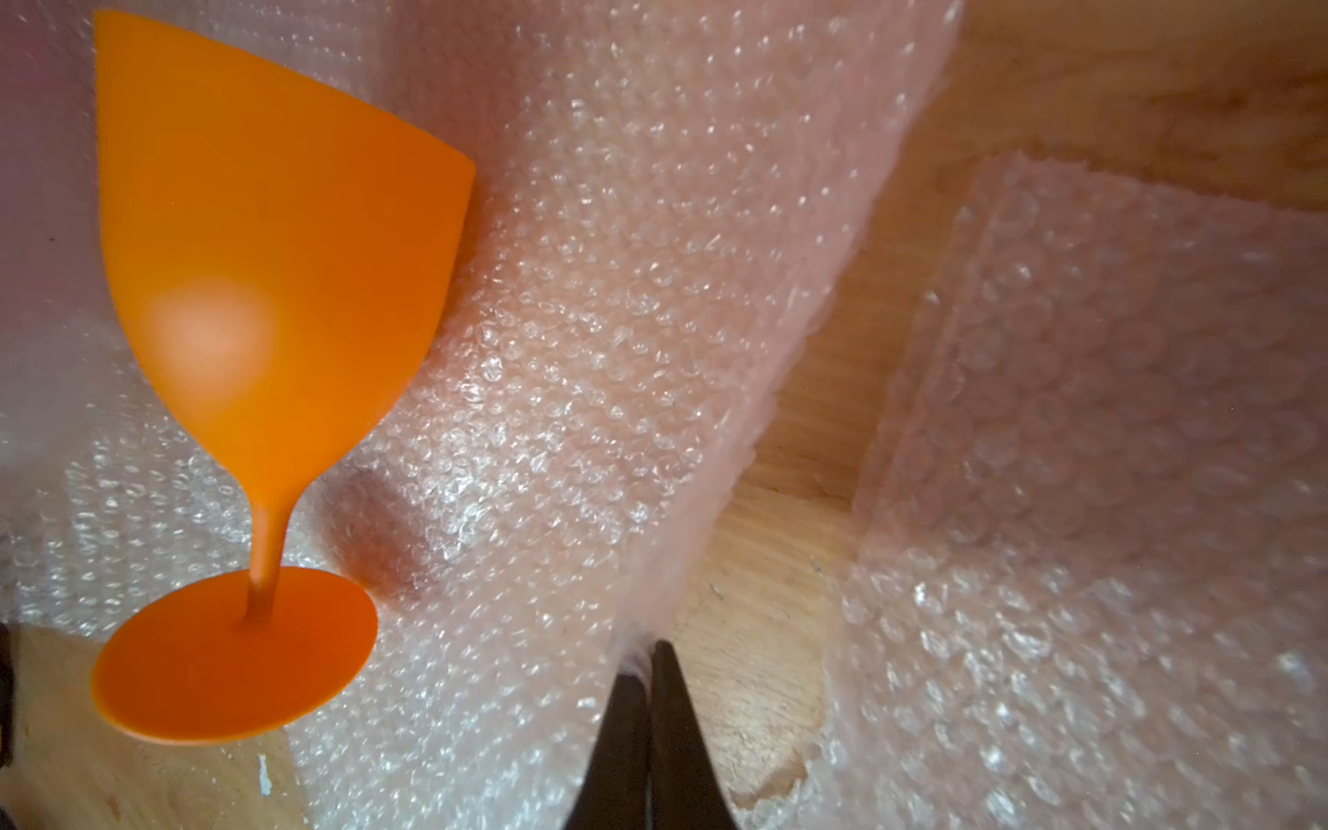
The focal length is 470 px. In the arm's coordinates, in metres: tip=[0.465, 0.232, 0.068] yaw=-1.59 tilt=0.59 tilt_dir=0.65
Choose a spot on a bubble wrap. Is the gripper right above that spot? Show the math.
Bubble wrap: pixel (680, 140)
Spot straight below the gripper: (716, 591)
Error right in the image ≈ -0.008 m
Error up in the image ≈ 0.121 m
Image right, in the arm's axes = (cos(yaw), sin(yaw)) = (cos(-1.59), sin(-1.59)) = (-0.019, -1.000)
Image up, in the arm's axes = (-sin(yaw), cos(yaw)) = (1.000, -0.019)
Move = error right × image right + error up × image up = -0.008 × (-0.019, -1.000) + 0.121 × (1.000, -0.019) = (0.121, 0.006) m
Target = tip + move = (0.465, 0.232) + (0.121, 0.006) = (0.586, 0.238) m
Length of the move = √(0.121² + 0.006²) = 0.121 m
Lined up (within 0.02 m)? 0.121 ≥ 0.02, so no
